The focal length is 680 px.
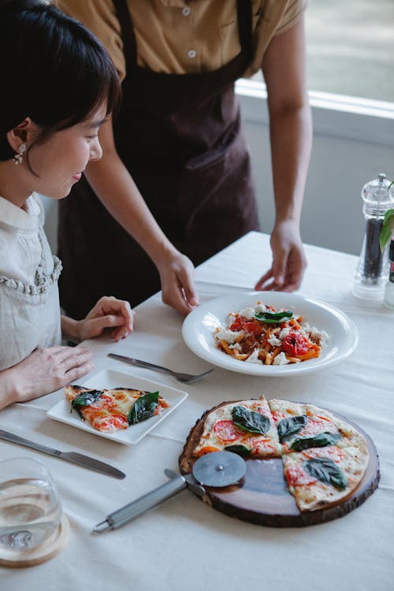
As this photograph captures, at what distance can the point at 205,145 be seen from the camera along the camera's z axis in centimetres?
205

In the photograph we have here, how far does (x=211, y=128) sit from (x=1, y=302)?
1.03 meters

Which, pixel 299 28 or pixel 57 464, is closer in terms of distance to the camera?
pixel 57 464

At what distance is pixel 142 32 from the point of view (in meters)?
1.80

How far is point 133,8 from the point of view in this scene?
175 centimetres

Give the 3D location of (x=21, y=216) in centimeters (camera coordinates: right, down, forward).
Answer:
(-34, -15, 132)

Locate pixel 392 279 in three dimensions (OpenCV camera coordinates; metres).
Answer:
(0.45, -0.04, 1.57)

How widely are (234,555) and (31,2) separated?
3.20 feet

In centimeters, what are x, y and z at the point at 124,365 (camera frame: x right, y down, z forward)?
(-14, 14, 134)

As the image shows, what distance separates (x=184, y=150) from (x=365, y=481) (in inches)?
51.3

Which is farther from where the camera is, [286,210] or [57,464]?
[286,210]

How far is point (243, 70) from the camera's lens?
197 cm

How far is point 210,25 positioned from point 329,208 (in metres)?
1.26

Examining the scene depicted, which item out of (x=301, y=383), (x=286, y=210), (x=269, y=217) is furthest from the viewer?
(x=269, y=217)

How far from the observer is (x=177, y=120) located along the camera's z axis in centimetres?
196

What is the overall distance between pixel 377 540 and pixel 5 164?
909mm

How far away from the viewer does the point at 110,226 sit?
2129 millimetres

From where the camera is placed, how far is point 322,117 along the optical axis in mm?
2830

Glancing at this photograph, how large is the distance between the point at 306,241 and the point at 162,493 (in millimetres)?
2248

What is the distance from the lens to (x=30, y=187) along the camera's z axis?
131 cm

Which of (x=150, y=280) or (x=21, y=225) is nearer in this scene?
(x=21, y=225)

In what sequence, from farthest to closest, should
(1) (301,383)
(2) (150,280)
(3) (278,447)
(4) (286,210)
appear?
(2) (150,280) → (4) (286,210) → (1) (301,383) → (3) (278,447)

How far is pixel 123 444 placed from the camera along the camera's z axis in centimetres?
108
